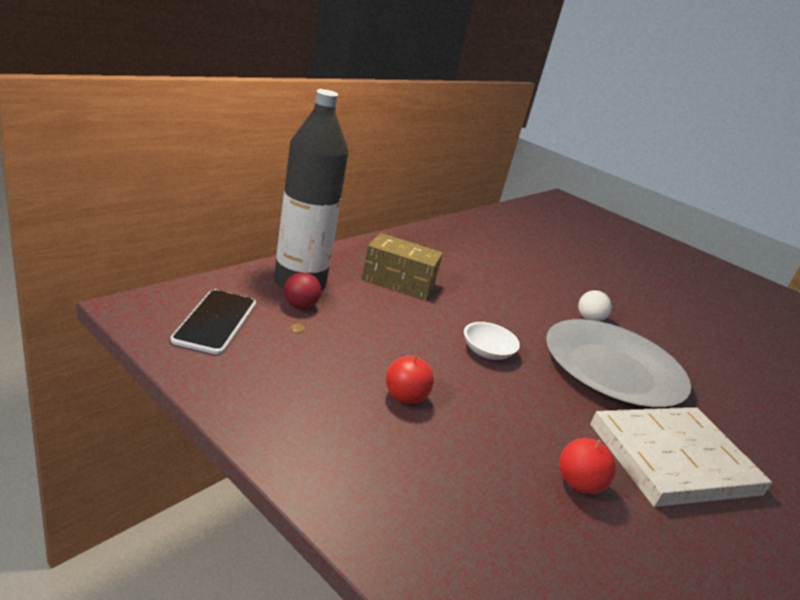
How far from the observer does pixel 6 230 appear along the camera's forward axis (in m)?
2.457

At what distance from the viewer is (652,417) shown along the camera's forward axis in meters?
0.855

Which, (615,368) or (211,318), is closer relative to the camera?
(211,318)

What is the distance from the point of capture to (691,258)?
1535 millimetres

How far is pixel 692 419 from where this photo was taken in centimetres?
87.1

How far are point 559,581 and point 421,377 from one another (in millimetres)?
279

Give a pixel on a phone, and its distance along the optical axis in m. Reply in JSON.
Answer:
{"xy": [214, 322], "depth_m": 0.865}

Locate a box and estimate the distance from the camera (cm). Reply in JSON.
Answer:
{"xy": [678, 456], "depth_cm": 79.1}

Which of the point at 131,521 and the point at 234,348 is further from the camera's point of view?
the point at 131,521

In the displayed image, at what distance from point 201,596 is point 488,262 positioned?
3.070ft

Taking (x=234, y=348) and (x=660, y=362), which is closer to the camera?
(x=234, y=348)

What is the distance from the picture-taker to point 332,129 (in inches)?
35.07

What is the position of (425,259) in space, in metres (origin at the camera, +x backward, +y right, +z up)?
(-1.047, 0.043, 0.069)

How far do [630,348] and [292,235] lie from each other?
0.594 metres

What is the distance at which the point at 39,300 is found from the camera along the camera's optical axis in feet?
3.298

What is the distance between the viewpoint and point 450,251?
1.268 metres

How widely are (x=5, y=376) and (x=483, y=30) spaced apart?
467.2 centimetres

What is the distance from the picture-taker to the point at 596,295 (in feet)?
3.594

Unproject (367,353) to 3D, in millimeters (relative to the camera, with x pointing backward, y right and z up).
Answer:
(-891, -47, -77)
